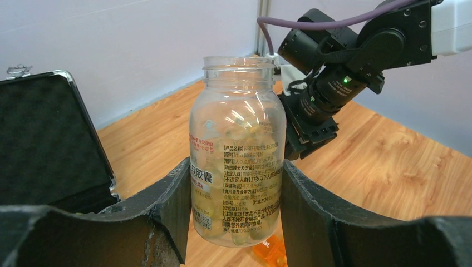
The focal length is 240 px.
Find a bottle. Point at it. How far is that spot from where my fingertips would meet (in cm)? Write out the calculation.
Where the fingertips would meet: at (238, 163), depth ≈ 14.9 cm
Bottle: at (238, 120), depth ≈ 10.5 cm
Ahead = object depth - fingertip depth = 10.5 - 14.9 = -4.4 cm
Right of the fingertips ≈ 0.1 cm
Down from the fingertips ≈ -2.4 cm
Distance = √(ahead² + right² + down²) = √((-4.4)² + 0.1² + (-2.4)²) = 5.0 cm
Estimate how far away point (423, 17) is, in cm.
22.0
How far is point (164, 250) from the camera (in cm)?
7.9
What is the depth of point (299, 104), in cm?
35.9
